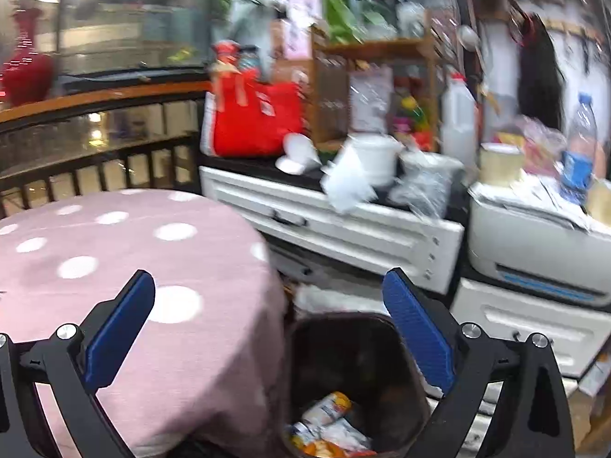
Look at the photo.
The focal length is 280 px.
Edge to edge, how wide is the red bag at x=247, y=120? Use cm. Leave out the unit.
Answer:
21.5
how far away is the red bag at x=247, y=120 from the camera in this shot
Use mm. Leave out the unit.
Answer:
780
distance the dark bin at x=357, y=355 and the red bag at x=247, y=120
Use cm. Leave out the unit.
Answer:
65.5
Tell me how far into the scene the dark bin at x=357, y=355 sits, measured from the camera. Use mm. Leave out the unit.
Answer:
491
